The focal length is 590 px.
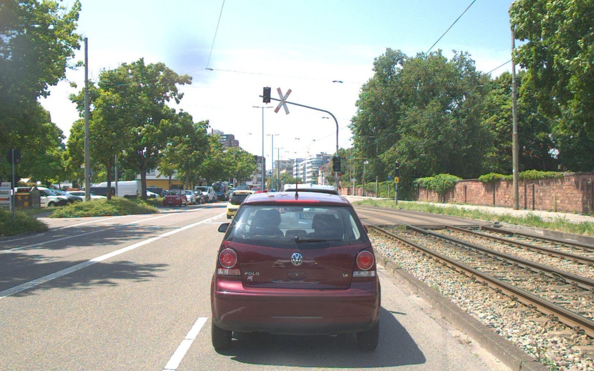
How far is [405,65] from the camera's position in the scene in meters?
70.2

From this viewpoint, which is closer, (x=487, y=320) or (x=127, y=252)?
(x=487, y=320)

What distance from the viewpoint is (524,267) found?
1214cm

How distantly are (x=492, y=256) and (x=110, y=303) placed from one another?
31.3 ft

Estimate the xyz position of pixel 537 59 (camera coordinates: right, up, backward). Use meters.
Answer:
(10.83, 5.40, -26.33)

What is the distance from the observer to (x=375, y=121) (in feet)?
238

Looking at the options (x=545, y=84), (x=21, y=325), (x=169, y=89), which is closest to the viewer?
(x=21, y=325)

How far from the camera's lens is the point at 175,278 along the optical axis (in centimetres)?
996

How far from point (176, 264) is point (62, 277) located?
8.08 feet

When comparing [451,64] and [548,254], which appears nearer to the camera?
[548,254]

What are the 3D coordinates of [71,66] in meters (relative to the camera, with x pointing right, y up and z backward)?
(-9.15, 4.59, -23.84)

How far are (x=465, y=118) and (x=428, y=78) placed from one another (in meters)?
7.50

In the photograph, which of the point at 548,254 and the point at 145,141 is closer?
the point at 548,254

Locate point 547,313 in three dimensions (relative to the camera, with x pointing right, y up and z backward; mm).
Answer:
(3265, -1587, -7619)

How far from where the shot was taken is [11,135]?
4315 centimetres

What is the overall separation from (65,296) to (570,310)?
22.2 feet

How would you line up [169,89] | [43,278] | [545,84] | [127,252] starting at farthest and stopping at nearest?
1. [169,89]
2. [545,84]
3. [127,252]
4. [43,278]

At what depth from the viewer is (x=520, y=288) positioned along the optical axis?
9.40 meters

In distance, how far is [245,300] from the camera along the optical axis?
5115mm

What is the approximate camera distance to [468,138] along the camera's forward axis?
72.0 metres

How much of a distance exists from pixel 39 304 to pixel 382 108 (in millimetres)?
66757

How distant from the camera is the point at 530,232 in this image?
2077cm

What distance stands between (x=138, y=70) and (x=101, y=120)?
1258cm
